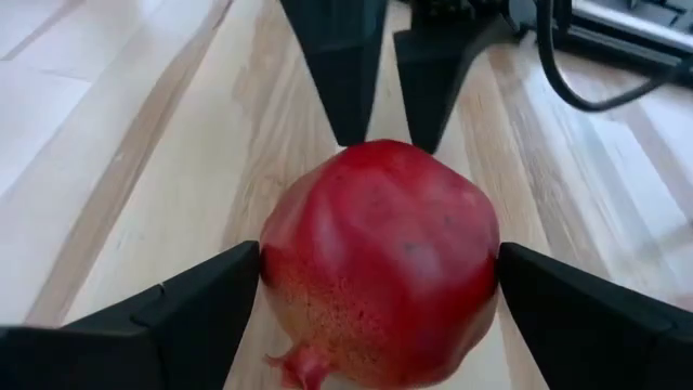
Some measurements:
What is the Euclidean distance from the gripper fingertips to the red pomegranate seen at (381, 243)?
About 2.3 centimeters.
